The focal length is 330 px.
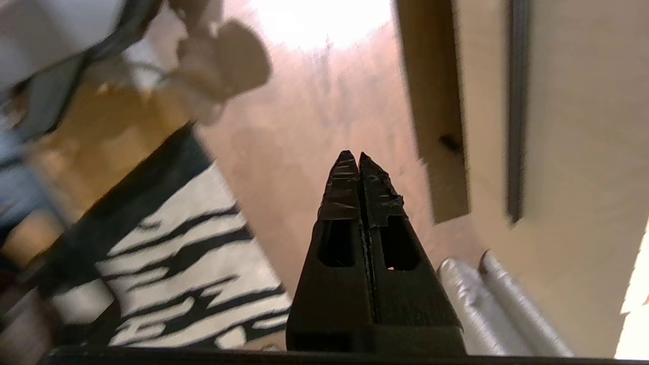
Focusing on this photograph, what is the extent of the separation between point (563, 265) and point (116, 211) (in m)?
0.722

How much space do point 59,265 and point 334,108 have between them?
64.6cm

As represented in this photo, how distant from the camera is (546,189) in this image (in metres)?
0.364

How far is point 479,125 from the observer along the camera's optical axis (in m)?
0.481

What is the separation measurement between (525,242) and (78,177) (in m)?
0.737

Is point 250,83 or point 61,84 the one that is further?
point 250,83

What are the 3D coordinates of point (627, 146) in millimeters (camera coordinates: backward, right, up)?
(-251, 234, 27)

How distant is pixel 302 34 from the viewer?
1.759ft

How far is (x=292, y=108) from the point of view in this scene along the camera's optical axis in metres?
0.590

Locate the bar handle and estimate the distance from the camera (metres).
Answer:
[515, 111], 0.357 metres

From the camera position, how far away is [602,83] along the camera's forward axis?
0.256 metres

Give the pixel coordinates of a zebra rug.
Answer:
[167, 264]

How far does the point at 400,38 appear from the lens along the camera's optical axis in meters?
0.566

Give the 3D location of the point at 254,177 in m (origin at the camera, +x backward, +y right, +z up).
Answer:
(-0.637, -0.138, 0.009)

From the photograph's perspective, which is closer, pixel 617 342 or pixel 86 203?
pixel 617 342

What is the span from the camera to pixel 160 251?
2.224 feet

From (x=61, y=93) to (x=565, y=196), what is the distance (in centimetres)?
51.9

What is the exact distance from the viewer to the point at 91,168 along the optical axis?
576 millimetres

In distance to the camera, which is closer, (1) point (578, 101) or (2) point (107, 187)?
(1) point (578, 101)
